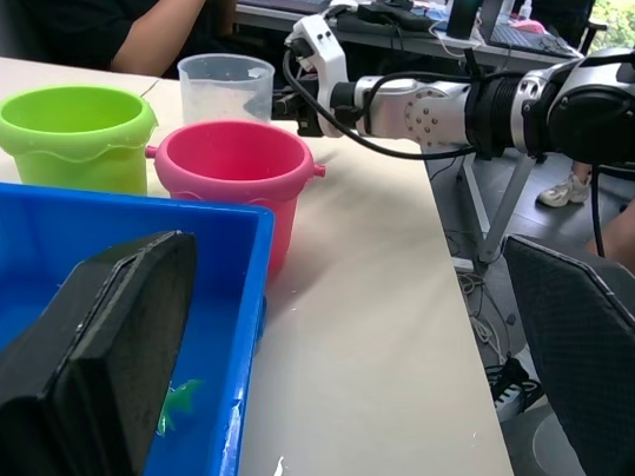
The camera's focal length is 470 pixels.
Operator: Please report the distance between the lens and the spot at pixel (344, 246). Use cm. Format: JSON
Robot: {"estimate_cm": 42.2}
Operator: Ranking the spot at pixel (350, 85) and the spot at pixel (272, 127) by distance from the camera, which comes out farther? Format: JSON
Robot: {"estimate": "spot at pixel (350, 85)"}
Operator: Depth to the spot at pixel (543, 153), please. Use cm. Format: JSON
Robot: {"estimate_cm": 37.6}
